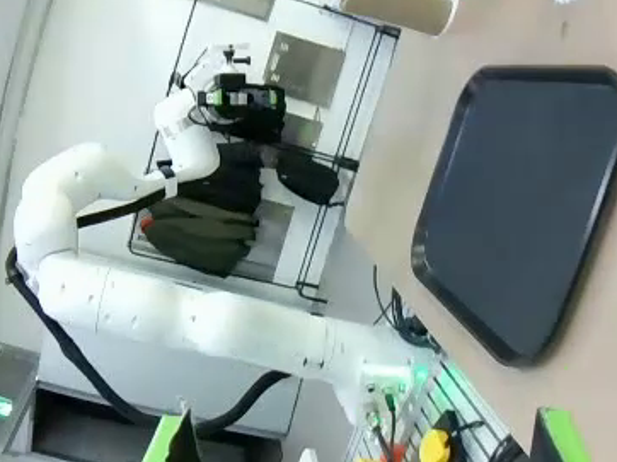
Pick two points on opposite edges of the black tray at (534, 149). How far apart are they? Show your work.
Physical size ≈ 26.4 cm
Edges: (470, 331), (561, 67)
Size in the image = √((561 − 470)² + (331 − 67)²) = 279 px
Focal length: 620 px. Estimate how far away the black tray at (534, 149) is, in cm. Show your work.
Depth = focal length × physical size ÷ size in the image = 620 × 26.4 ÷ 279 = 58.7 cm
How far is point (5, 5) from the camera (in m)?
2.995
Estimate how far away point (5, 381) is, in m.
4.342
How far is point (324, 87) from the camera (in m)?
4.248
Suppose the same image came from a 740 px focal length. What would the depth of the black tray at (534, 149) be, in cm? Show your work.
Depth = focal length × physical size ÷ size in the image = 740 × 26.4 ÷ 279 = 70.0 cm
